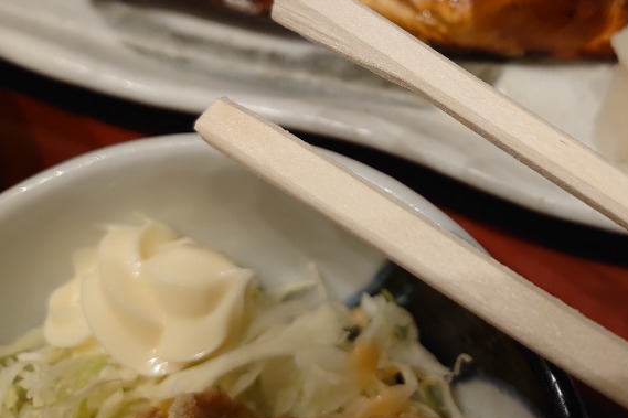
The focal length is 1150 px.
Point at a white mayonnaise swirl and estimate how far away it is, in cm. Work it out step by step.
Location: (149, 300)
Opposite edges: (50, 302), (244, 298)
Span in pixels = sqrt((244 - 50)^2 + (302 - 298)^2) = 194 px
Actual span ≈ 3.9 cm
Distance = focal length * actual span / span in pixels = 1150 * 3.9 / 194 = 23.1 cm
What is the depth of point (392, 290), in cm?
23.5
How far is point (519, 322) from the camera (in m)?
0.186
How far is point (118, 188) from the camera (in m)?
0.233
